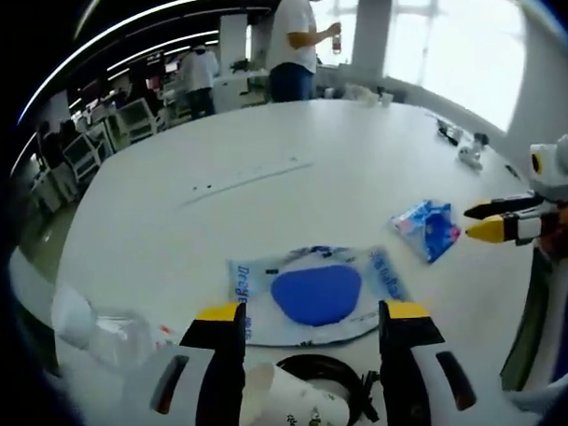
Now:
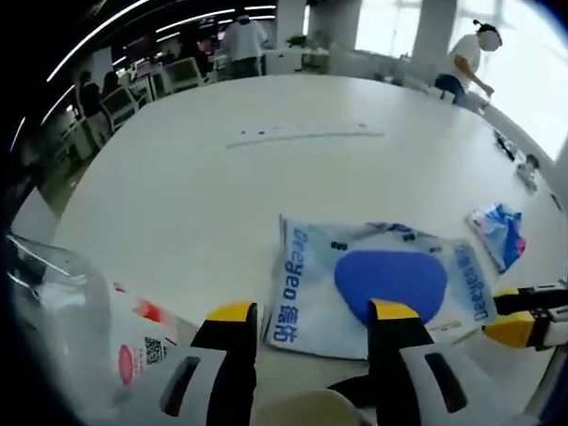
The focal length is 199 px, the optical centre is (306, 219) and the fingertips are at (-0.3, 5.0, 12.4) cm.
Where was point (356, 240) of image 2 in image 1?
[285, 264]
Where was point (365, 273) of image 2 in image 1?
[292, 288]
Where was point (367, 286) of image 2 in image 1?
[294, 296]
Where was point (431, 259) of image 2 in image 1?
[346, 268]
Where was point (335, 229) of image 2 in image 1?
[268, 260]
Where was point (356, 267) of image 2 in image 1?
[288, 284]
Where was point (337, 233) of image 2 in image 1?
[270, 262]
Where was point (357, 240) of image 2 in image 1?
[286, 265]
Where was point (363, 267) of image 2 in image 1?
[293, 284]
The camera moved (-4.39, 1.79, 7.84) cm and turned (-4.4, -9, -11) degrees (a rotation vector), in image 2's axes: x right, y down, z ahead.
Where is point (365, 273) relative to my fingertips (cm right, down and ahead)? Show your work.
In image 1: (292, 288)
Lens distortion: too large to triangulate
Estimated depth ~ 15.6 cm
Right of the camera ~ 4.9 cm
Down from the camera ~ 4.5 cm
Offset = (right, down, depth) - fingertips = (4.9, 4.5, 15.6) - (-0.3, 5.0, 12.4) = (5.2, -0.5, 3.2) cm
If I closed now, would that point be between the fingertips? no
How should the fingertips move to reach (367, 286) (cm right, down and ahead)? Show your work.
In image 1: (294, 296)
Lens distortion: too large to triangulate
Estimated depth ~ 14.8 cm
Right of the camera ~ 4.9 cm
Down from the camera ~ 5.4 cm
Offset = (right, down, depth) - fingertips = (4.9, 5.4, 14.8) - (-0.3, 5.0, 12.4) = (5.2, 0.4, 2.4) cm
If I closed now, would that point be between the fingertips? no
